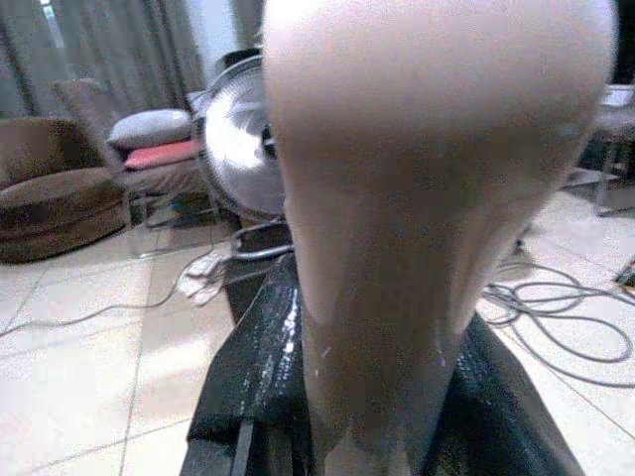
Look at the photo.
Seen from the camera, the broom handle seen at (417, 198) lies at a depth of 0.051 metres.
The depth at the point at (128, 419) is 0.985 metres.
A string stretched from the point at (562, 56) to the broom handle seen at (417, 198) would measure 0.026 metres.
In camera coordinates, the point at (36, 460) has a depth of 0.913 metres.
The point at (562, 56) sits 0.051 metres from the camera.
